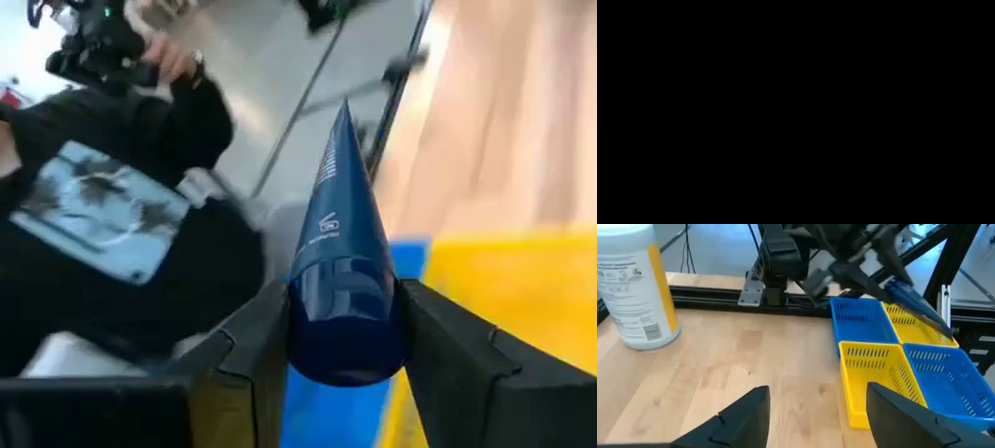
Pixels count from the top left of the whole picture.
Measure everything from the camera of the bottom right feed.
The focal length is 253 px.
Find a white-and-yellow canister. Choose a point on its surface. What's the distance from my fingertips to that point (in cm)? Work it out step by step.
Where the fingertips would meet: at (816, 391), depth ~ 11.0 cm
White-and-yellow canister: at (624, 278), depth ~ 37.9 cm
Forward = object depth - fingertip depth = 37.9 - 11.0 = 26.9 cm
Right of the fingertips ~ -26.7 cm
Down from the fingertips ~ -12.3 cm
Distance = sqrt(forward**2 + right**2 + down**2) = sqrt(26.9**2 + (-26.7)**2 + (-12.3)**2) = 39.8 cm
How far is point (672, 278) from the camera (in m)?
0.687
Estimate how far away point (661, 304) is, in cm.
44.1
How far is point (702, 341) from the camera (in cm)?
50.3
